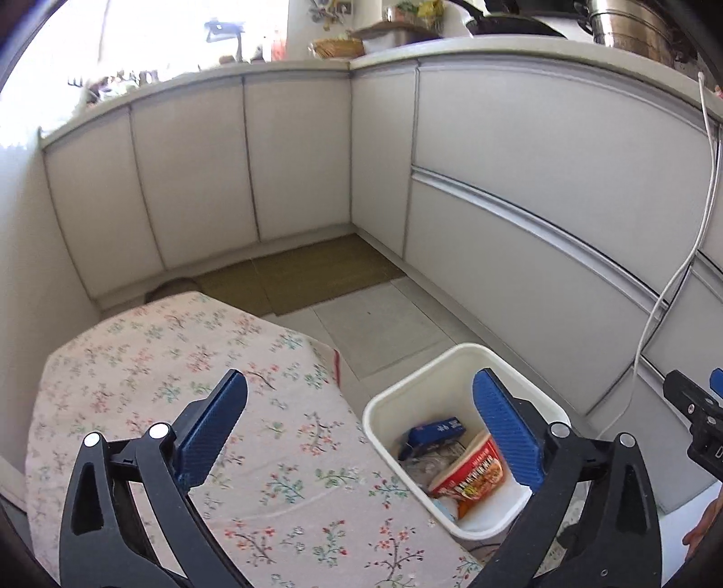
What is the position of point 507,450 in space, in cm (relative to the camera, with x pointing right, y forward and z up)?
(4.9, 7.3, -5.2)

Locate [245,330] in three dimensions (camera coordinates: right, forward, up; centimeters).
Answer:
(-18.7, 42.3, -5.6)

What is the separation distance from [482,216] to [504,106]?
10.32 inches

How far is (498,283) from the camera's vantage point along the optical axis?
0.601m

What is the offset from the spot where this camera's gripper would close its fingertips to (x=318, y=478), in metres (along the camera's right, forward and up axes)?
(-0.044, 0.113, -0.156)

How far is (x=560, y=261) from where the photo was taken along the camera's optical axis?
43.3 centimetres

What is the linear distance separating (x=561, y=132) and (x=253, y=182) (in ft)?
3.078

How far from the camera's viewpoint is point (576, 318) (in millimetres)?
426

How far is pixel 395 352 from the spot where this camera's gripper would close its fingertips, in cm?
62.0

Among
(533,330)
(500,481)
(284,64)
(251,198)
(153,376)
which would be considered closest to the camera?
(153,376)

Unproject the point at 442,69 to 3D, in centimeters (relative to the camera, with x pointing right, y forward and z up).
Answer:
(19.9, 49.4, 55.4)

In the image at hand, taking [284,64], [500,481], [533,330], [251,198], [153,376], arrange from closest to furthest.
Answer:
1. [153,376]
2. [500,481]
3. [533,330]
4. [284,64]
5. [251,198]

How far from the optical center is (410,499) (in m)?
0.225

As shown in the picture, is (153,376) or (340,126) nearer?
(153,376)

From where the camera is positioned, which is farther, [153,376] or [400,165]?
[400,165]

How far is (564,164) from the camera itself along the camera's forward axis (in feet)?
1.173

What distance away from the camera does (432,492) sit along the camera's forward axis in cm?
38.1

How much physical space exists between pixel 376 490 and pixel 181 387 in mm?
289

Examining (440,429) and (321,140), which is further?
(321,140)

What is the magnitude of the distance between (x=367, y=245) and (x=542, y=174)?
84.5 cm

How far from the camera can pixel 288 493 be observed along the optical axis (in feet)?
0.748

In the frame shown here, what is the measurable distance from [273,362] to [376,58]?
900mm

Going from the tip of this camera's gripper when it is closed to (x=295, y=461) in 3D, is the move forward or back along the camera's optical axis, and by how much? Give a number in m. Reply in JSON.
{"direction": "forward", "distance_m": 0.128}

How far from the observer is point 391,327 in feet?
2.656

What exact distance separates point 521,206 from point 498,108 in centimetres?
21.4

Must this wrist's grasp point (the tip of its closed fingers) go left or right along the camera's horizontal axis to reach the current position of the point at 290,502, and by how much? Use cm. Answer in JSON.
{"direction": "left", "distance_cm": 7.2}

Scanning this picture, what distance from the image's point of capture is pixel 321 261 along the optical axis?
1.083 m
